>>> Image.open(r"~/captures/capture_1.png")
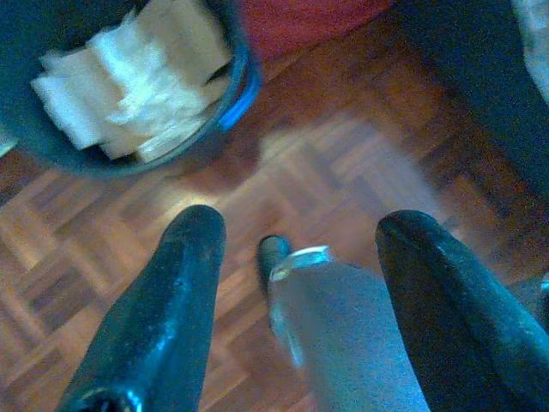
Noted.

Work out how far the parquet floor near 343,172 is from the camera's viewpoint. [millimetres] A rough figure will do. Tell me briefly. Roughly 650 mm from the viewpoint.
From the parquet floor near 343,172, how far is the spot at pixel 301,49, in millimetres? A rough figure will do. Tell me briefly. ~242 mm
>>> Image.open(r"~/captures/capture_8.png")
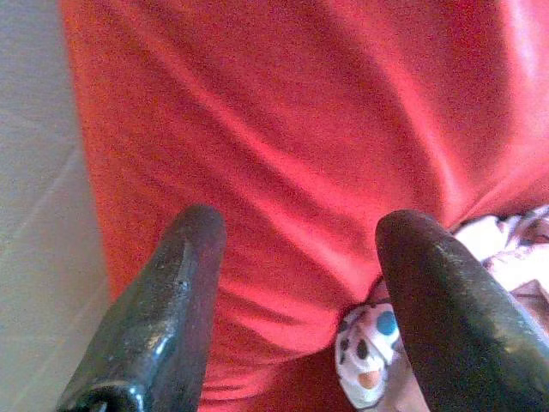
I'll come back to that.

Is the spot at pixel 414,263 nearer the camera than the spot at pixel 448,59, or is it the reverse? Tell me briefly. The closer one is the spot at pixel 414,263.
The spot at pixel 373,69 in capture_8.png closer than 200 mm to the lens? Yes
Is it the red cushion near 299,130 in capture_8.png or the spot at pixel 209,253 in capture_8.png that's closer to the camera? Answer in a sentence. The spot at pixel 209,253 in capture_8.png is the nearer one.
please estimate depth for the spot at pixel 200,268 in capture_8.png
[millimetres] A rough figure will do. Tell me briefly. It's 72 mm away.
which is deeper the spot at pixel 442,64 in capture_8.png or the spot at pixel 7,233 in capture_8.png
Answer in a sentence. The spot at pixel 7,233 in capture_8.png is the more distant one.
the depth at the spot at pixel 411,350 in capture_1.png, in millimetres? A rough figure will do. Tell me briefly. Somewhere near 82 mm.
